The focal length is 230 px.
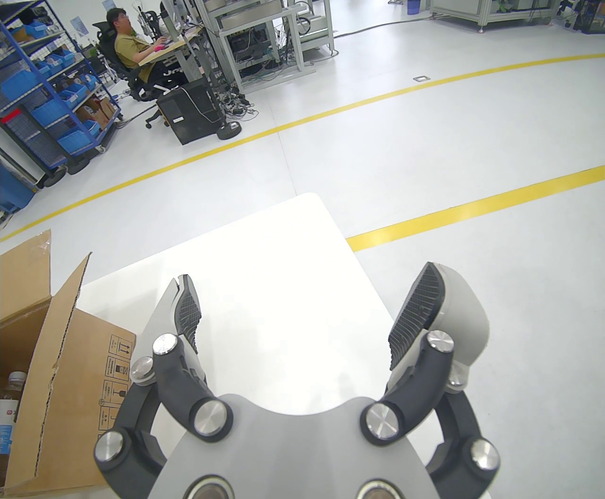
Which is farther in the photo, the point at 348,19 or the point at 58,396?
the point at 348,19

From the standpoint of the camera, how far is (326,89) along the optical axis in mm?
2354

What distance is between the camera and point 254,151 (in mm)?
1911

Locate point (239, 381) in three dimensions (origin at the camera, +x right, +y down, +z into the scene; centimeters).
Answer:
(-8.9, 19.0, 33.7)

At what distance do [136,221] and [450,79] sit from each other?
2.977 m

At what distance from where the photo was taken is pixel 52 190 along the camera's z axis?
2.385 m

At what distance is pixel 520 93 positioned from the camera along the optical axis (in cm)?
166.6

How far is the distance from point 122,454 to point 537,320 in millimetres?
1175

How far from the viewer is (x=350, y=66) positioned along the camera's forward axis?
8.503 ft

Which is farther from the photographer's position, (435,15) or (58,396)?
(435,15)

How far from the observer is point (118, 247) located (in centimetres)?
154.9

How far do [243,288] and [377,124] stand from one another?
73.87 inches

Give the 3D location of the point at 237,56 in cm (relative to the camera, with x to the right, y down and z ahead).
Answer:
(-82.1, -257.7, 284.4)

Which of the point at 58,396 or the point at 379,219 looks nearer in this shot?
the point at 58,396

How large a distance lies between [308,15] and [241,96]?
63.65 inches

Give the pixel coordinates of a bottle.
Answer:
(12, 407)

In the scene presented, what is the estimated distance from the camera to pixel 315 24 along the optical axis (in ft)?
9.176

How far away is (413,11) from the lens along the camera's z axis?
3.334 metres
